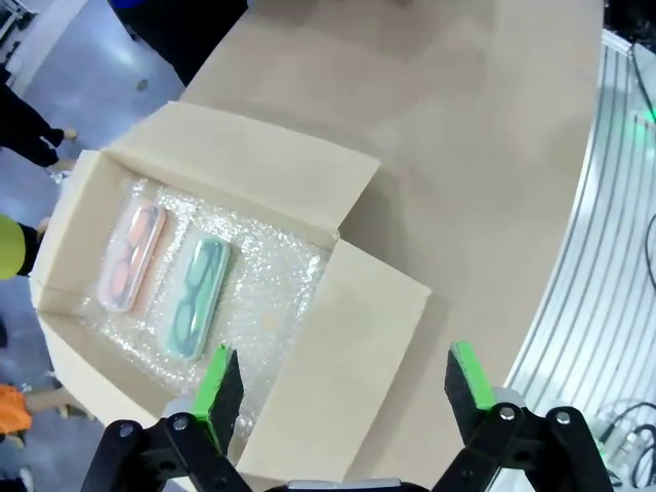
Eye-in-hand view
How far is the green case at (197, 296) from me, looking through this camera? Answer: ~45.5 centimetres.
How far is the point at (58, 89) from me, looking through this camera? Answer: ~201.9 centimetres.
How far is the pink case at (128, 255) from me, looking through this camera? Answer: ~49.6 centimetres.
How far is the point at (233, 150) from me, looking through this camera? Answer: ~43.1 centimetres.
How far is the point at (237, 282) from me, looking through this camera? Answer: ~45.7 centimetres.
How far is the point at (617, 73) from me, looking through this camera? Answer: ~56.0 centimetres.
